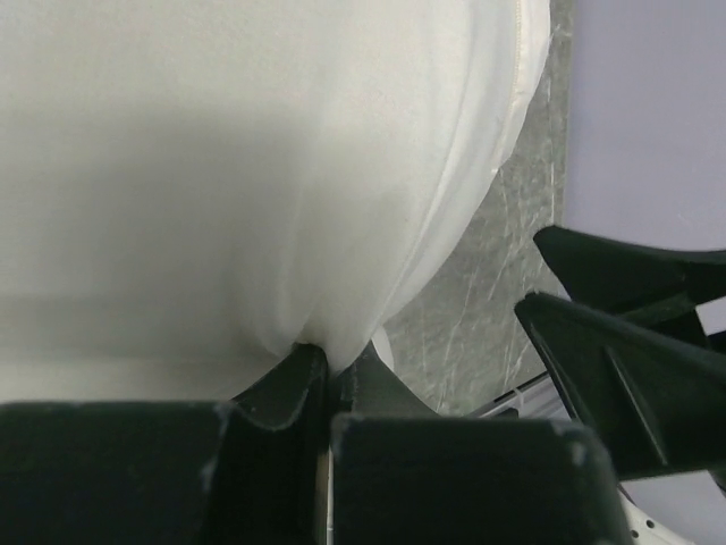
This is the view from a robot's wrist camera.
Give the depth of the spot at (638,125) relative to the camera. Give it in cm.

around 62.5 cm

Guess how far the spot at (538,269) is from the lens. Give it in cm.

around 62.2 cm

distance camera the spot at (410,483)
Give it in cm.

around 3.0 cm

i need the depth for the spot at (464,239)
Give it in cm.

around 50.1 cm

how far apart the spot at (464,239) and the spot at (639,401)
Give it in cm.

around 34.4 cm

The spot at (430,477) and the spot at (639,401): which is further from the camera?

the spot at (639,401)

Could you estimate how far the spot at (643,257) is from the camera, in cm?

around 23.0 cm

